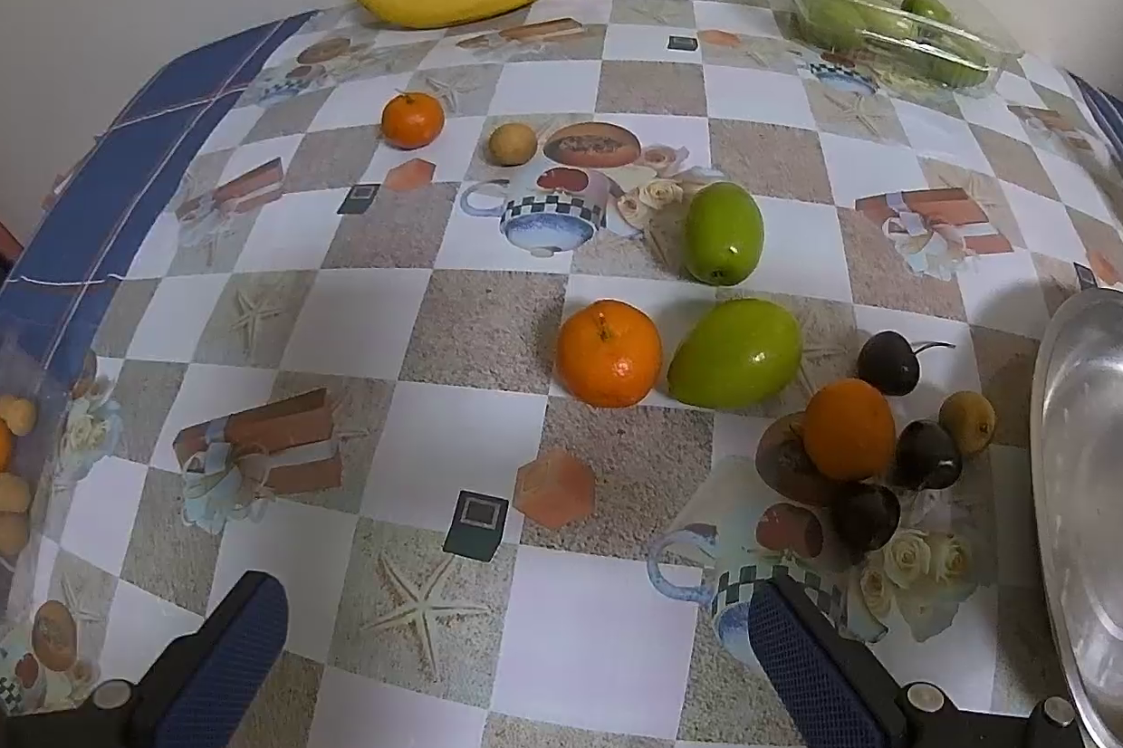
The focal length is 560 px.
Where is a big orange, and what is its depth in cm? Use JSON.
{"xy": [609, 353], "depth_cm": 19.1}
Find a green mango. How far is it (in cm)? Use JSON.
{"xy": [735, 356], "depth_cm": 18.3}
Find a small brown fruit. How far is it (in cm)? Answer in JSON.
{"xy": [968, 421], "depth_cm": 16.4}
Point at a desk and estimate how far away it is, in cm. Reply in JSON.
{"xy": [595, 646], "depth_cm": 17.9}
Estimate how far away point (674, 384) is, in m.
0.20
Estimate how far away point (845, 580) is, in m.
0.17
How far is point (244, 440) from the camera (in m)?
0.24
